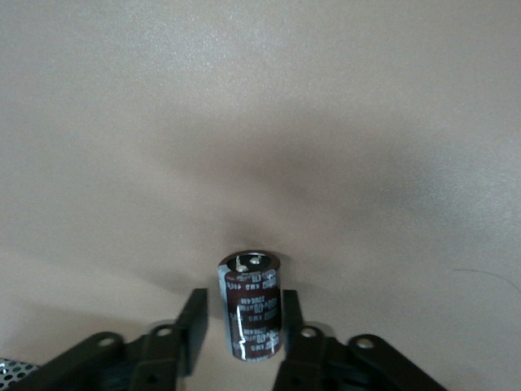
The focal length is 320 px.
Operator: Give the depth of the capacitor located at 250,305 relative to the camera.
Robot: Roughly 0.139 meters
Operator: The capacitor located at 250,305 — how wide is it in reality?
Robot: Roughly 0.027 meters
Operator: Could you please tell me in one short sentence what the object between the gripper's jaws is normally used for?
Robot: It is normally used to store and release electrical charge in a circuit.
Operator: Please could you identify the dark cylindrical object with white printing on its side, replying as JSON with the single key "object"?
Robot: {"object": "capacitor"}
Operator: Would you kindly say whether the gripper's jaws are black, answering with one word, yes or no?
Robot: Yes
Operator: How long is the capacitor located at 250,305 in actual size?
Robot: Roughly 0.050 meters
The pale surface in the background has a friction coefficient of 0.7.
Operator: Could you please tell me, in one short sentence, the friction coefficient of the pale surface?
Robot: The friction coefficient of the pale surface is 0.7.
